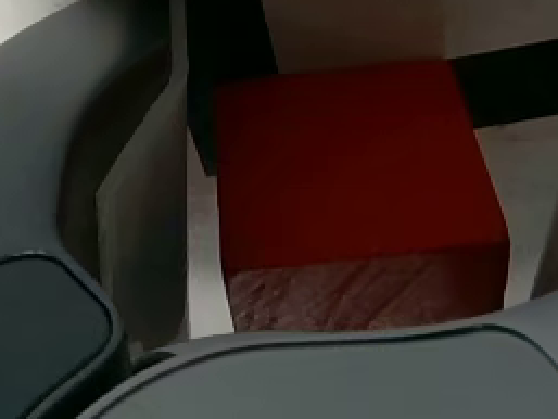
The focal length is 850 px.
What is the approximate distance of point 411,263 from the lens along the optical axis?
4.67 inches

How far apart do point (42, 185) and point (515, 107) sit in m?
0.102

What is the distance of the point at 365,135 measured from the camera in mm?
132

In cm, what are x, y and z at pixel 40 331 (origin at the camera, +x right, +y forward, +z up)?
(-2.0, 6.9, -1.0)

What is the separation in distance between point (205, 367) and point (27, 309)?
0.056ft

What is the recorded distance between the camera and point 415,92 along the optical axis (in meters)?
0.139

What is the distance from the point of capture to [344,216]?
122mm

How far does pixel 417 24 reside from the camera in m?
0.141

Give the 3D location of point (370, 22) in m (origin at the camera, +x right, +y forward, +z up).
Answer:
(0.015, 0.139, 0.031)

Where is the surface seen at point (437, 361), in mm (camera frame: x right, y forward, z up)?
(11, 65, -11)

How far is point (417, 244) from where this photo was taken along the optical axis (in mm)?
118

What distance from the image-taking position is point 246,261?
0.118 metres

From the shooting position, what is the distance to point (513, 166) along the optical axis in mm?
169

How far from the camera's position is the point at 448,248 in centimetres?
11.8
